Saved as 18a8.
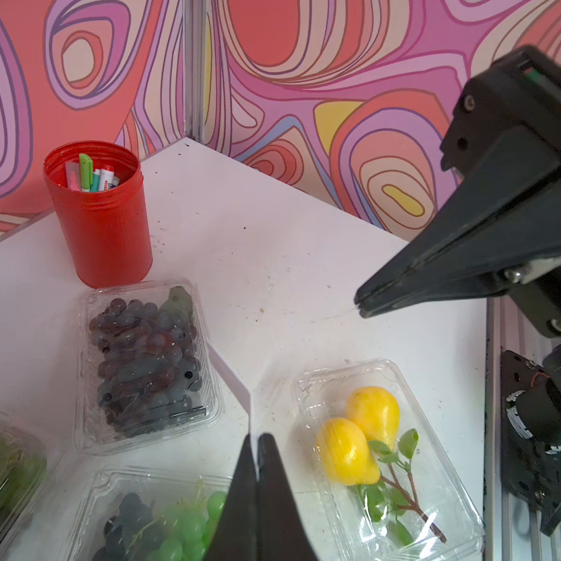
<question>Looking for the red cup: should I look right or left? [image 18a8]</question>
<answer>left</answer>
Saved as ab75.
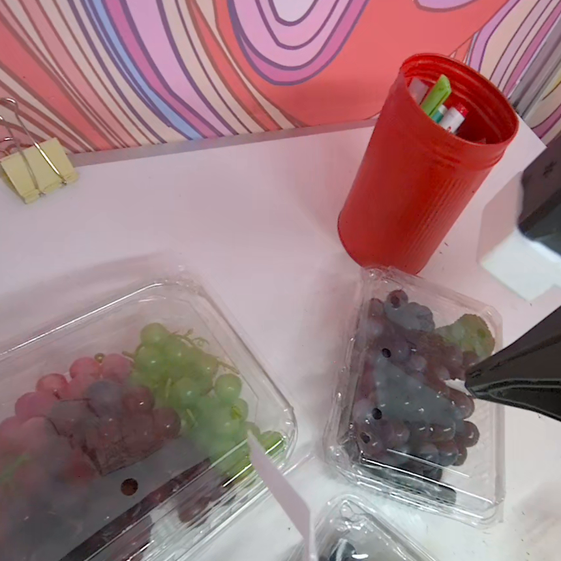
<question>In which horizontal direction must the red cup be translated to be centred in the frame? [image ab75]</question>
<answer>left</answer>
